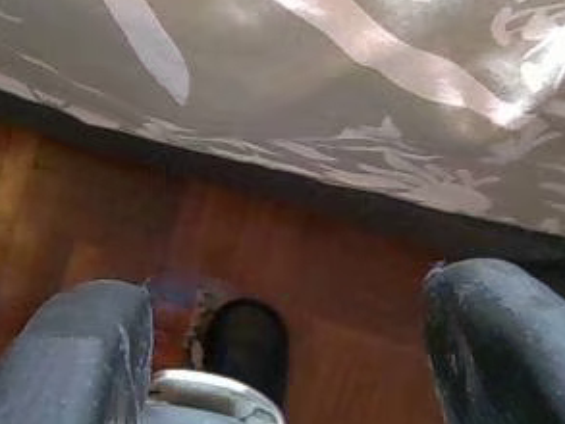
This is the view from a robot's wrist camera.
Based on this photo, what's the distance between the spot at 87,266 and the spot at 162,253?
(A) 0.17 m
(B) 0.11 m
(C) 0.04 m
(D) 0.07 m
D
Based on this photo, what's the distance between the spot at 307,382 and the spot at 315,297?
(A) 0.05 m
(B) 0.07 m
B
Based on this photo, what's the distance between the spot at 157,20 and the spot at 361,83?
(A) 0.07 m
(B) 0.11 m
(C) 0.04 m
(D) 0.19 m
A
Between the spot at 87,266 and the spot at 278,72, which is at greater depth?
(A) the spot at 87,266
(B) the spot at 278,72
A
